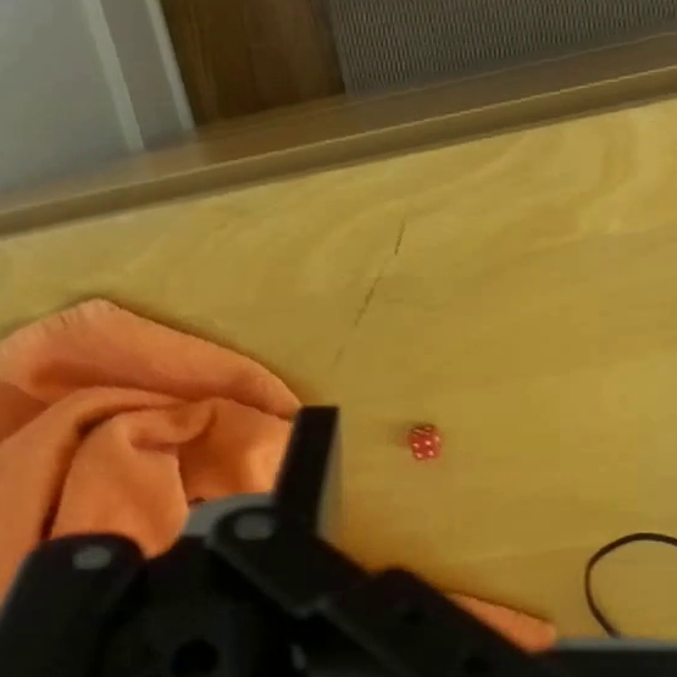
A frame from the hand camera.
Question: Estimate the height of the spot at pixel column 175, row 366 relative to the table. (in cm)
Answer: 1.6

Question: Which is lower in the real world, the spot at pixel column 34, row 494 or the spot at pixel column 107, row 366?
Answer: spot at pixel column 107, row 366

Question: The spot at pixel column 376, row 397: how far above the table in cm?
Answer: 0.0

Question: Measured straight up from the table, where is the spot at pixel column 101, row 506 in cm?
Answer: 8.2

